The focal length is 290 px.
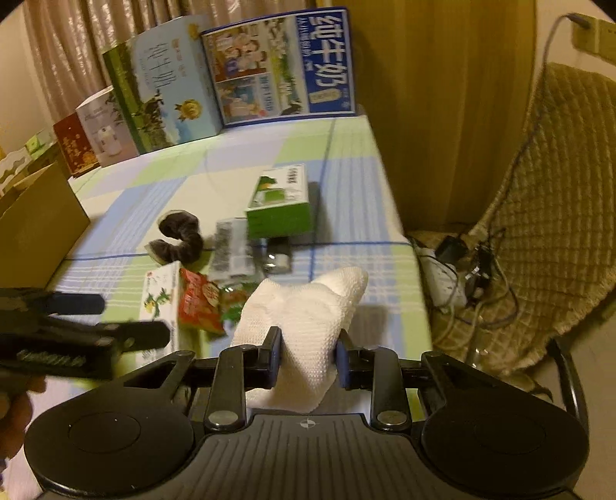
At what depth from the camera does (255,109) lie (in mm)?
516

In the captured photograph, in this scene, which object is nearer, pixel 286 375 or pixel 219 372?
pixel 219 372

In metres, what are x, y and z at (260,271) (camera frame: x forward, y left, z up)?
(0.251, 0.042, -0.005)

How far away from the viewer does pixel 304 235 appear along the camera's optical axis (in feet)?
0.95

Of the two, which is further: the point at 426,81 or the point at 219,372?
the point at 426,81

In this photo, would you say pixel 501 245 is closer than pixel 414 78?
No

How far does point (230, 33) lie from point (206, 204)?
35.7cm

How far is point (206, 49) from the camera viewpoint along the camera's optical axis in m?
0.42

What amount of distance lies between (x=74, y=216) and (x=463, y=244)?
766 millimetres

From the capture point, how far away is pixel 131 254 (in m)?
0.31

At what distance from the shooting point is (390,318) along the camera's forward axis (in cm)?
21.6

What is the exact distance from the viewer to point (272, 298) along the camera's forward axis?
155 mm

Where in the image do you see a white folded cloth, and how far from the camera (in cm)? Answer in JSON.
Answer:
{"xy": [308, 308], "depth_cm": 13.3}

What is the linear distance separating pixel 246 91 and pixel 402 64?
34.1 centimetres

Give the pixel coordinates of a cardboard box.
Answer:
(35, 223)

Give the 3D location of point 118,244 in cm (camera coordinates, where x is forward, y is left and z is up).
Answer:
(33.2, 25.9, 2.9)

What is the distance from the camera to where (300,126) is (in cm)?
49.7

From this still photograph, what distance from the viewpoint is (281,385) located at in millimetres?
121

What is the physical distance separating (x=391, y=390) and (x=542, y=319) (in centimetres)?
62.5

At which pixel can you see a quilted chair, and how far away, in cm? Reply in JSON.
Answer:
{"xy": [539, 231], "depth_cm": 47.6}
